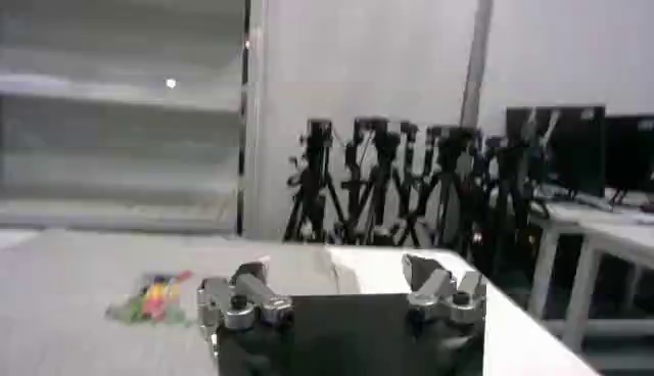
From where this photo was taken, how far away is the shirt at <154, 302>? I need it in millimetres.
~448 millimetres
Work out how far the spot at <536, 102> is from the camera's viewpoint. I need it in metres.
~1.805 metres
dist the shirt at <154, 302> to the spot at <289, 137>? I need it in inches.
~48.1 inches
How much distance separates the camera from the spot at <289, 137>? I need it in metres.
~1.596 metres
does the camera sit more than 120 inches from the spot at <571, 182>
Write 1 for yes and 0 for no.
0
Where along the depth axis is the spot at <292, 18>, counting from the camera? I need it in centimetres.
~152.3 centimetres
